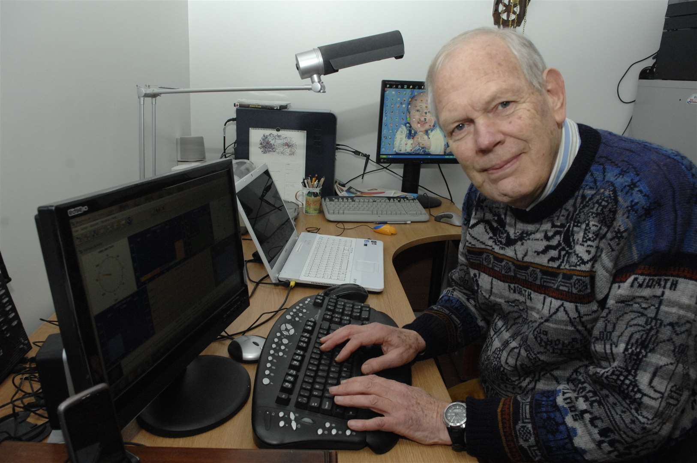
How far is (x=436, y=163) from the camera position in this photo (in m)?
2.07

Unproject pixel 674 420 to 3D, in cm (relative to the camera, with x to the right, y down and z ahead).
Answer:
(52, 30, 71)

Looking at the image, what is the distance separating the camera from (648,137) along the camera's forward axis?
6.66ft

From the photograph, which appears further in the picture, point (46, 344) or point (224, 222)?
point (224, 222)

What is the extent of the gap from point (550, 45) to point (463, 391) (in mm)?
1684

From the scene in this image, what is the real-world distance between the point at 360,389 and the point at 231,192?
423mm

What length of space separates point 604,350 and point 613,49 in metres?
1.88

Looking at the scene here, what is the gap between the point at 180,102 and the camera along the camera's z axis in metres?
1.89

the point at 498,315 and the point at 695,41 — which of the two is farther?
the point at 695,41

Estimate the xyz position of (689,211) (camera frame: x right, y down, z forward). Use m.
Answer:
(0.54, -0.03, 0.71)

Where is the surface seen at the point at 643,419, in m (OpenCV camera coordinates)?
(0.45, 0.28, 0.68)

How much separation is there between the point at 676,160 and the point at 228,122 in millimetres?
1743

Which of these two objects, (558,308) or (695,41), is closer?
(558,308)

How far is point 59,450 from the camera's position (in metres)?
0.56

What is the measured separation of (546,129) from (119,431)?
818 mm

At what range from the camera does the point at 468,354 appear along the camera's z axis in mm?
1740

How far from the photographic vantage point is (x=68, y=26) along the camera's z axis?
42.4 inches

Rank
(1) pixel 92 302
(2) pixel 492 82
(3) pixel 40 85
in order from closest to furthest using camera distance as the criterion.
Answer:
(1) pixel 92 302, (2) pixel 492 82, (3) pixel 40 85

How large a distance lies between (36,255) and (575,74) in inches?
88.1

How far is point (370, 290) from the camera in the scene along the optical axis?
1.18 m

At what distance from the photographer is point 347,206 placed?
1.84m

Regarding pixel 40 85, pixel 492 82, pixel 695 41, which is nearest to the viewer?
pixel 492 82

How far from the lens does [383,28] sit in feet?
6.58
